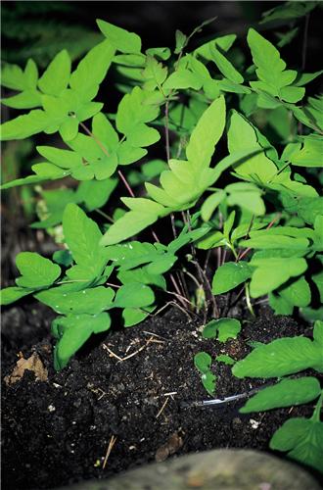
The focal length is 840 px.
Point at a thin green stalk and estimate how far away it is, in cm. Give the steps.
Pixel: (249, 300)
Endpoints: (246, 282), (253, 316)
Apparent size = √((253 - 246)² + (316 - 282)²) = 35 px
Physical size ≈ 2.2 cm
Distance from the camera = focal length × physical size / apparent size = 840 × 2.2 / 35 = 52.8 cm
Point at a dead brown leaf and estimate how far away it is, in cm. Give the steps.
Pixel: (28, 366)
Endpoints: (4, 378), (43, 365)
Apparent size = √((43 - 4)² + (378 - 365)²) = 41 px
Physical size ≈ 2.8 cm
Distance from the camera = focal length × physical size / apparent size = 840 × 2.8 / 41 = 57.4 cm
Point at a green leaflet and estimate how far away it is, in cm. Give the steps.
Pixel: (176, 177)
Endpoints: (112, 244), (223, 97)
Apparent size = √((223 - 112)² + (244 - 97)²) = 184 px
Physical size ≈ 10.4 cm
Distance from the camera = focal length × physical size / apparent size = 840 × 10.4 / 184 = 47.5 cm
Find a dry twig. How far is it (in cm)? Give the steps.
Pixel: (109, 450)
Endpoints: (103, 468), (114, 435)
Apparent size = √((114 - 103)² + (468 - 435)²) = 35 px
Physical size ≈ 2.2 cm
Distance from the camera = focal length × physical size / apparent size = 840 × 2.2 / 35 = 52.8 cm
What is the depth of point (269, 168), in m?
0.496
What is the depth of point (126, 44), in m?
0.529
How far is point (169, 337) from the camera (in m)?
0.564
